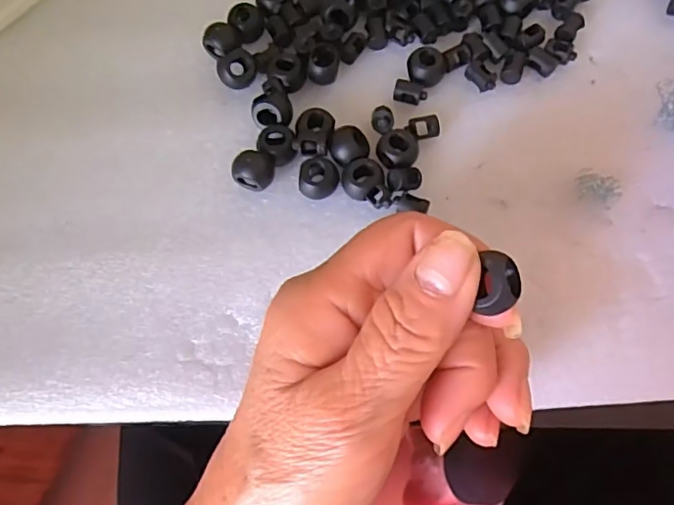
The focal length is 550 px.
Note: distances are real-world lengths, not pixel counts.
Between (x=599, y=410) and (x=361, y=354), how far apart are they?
0.11m

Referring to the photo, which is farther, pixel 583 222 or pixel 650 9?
pixel 650 9

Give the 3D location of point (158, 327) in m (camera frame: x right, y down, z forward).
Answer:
(-0.072, 0.030, 0.220)

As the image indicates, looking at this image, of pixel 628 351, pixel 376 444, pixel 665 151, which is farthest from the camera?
pixel 665 151

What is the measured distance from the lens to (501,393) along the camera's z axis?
0.555 feet

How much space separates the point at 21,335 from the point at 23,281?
22 millimetres

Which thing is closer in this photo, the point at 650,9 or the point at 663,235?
the point at 663,235

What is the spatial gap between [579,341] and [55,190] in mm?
228

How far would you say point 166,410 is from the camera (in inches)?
8.26

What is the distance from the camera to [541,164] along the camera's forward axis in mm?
240

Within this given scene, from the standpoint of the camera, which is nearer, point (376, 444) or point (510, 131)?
point (376, 444)

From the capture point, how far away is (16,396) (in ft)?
0.69

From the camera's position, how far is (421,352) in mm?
142

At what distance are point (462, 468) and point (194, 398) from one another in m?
0.56

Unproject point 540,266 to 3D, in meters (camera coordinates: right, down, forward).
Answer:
(0.084, 0.006, 0.226)

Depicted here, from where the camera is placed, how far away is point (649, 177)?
23.7 centimetres

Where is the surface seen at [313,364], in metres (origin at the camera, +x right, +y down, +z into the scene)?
(-0.006, 0.031, 0.150)

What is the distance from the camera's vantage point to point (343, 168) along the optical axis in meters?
0.23

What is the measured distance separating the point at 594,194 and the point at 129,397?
204 mm

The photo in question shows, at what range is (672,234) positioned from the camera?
0.744 ft

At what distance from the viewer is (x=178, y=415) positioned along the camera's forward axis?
0.21 m

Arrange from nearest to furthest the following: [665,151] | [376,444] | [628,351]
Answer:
[376,444] < [628,351] < [665,151]

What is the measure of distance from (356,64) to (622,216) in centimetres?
13.7
